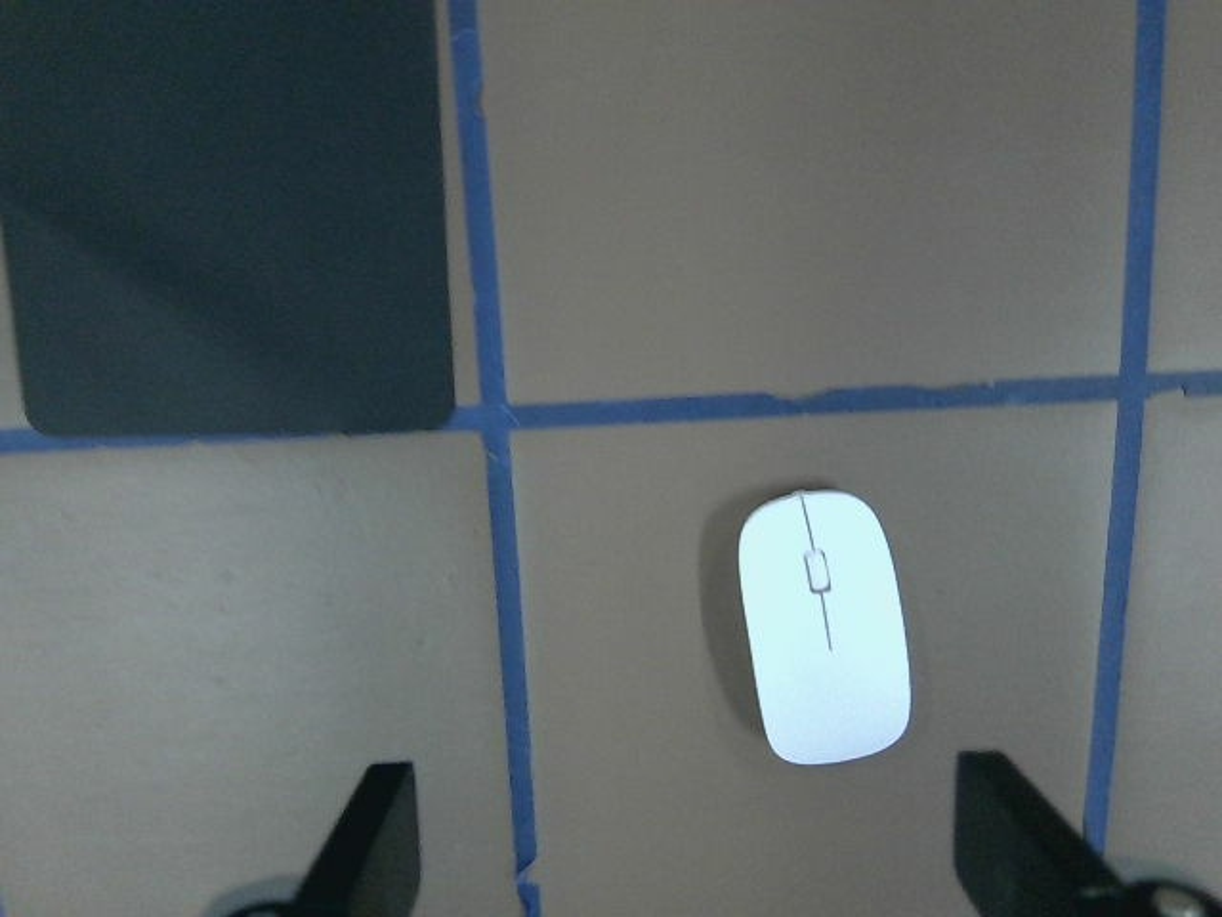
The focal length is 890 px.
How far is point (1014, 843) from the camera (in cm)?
12.3
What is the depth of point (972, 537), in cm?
34.4
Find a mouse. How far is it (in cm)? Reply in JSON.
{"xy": [816, 568], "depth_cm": 32.4}
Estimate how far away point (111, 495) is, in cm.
34.6
